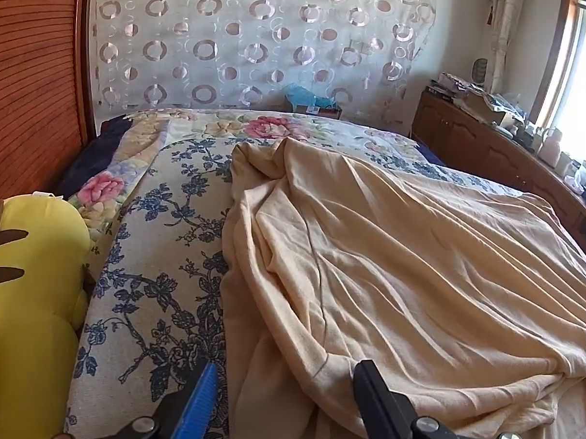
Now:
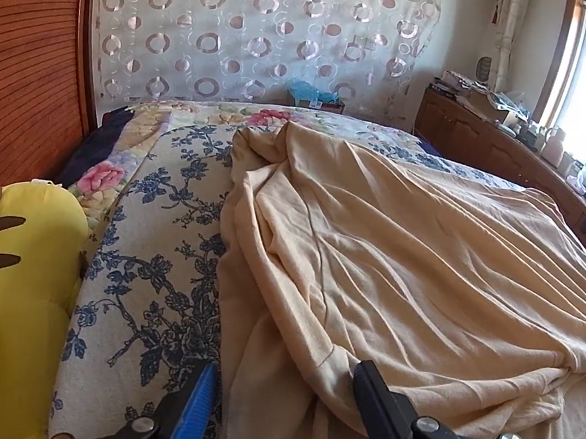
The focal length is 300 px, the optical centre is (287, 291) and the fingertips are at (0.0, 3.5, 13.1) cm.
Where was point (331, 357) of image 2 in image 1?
[326, 366]
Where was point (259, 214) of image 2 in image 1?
[258, 234]
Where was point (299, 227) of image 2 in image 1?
[298, 244]
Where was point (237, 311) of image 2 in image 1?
[241, 329]
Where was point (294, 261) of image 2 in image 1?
[294, 279]
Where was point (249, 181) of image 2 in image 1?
[247, 202]
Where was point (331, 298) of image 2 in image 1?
[330, 314]
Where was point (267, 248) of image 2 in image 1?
[266, 268]
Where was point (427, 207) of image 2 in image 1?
[423, 220]
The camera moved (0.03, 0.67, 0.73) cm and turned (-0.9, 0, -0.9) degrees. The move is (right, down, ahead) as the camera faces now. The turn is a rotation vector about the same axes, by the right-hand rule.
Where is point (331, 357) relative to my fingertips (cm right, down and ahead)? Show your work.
In image 1: (326, 366)
Lens distortion: small
Without the rotation = (326, 366) rotated by (0.9, 0, 0.9) degrees = (325, 362)
Parallax in x = 325 - 331 = -6 px, too small to triangulate
Depth ≈ 11.7 cm
Right of the camera ≈ 1.8 cm
Down from the camera ≈ 2.7 cm
Offset = (right, down, depth) - fingertips = (1.8, 2.7, 11.7) - (0.0, 3.5, 13.1) = (1.8, -0.8, -1.4) cm
If I closed now, would that point be between the fingertips? maybe
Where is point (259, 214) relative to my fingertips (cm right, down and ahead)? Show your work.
In image 1: (258, 234)
Lens distortion: small
Without the rotation = (258, 234) rotated by (0.9, 0, 0.9) degrees = (259, 229)
Parallax in y = 229 - 214 = 15 px
Pixels from centre = 229 - 291 = -62 px
Depth = (focal length × move down - pixels from centre × move ahead) / parallax = (300 × 0.67 - (-62) × 0.73) / 15 = (201 - (-45.26)) / 15 = 246.26 / 15 = 16.4 cm
Right of the camera = (x - centre x) × depth / focal length = (259 - 287) × 16.4 / 300 = -1.5 cm
Down from the camera = (y - centre y) × depth / focal length = (214 - 291) × 16.4 / 300 = -4.2 cm
Offset = (right, down, depth) - fingertips = (-1.5, -4.2, 16.4) - (0.0, 3.5, 13.1) = (-1.5, -7.7, 3.3) cm
If I closed now, would that point be between the fingertips? no
